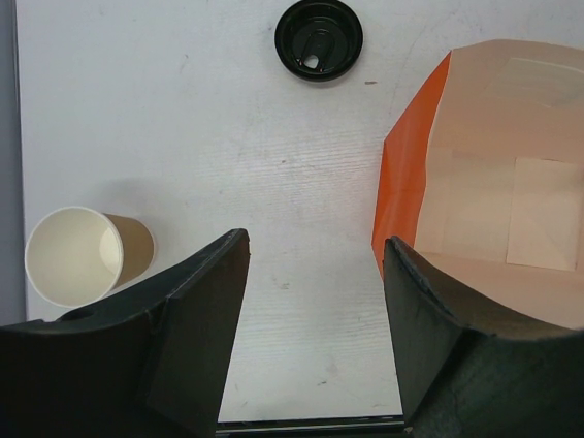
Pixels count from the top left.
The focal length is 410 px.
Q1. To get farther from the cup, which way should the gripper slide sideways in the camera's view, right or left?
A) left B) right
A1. B

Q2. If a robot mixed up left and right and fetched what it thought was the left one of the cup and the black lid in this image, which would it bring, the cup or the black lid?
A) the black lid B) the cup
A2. A

